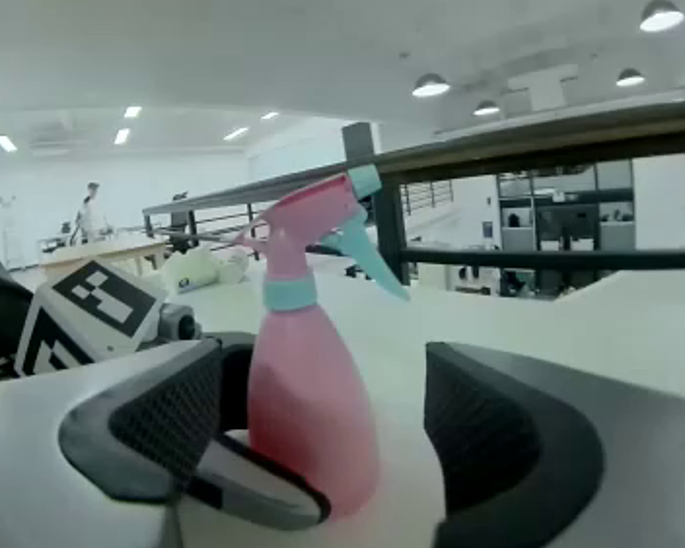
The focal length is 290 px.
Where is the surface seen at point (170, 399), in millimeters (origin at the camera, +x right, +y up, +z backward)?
(-42, -34, -68)

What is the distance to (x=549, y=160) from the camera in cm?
42.4

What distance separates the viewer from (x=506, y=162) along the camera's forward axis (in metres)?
0.47

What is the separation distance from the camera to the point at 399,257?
68.7cm

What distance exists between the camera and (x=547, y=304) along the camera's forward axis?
0.41 meters

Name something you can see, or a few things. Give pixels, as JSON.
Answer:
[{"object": "bottle", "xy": [312, 383]}]

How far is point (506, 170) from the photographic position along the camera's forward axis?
0.48 meters

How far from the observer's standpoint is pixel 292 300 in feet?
0.51

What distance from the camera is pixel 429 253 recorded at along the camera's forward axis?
2.151ft

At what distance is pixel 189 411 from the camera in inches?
3.04

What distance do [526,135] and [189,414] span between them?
22.27 inches

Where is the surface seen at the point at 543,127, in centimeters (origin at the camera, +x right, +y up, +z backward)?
(34.3, 22.4, -40.2)
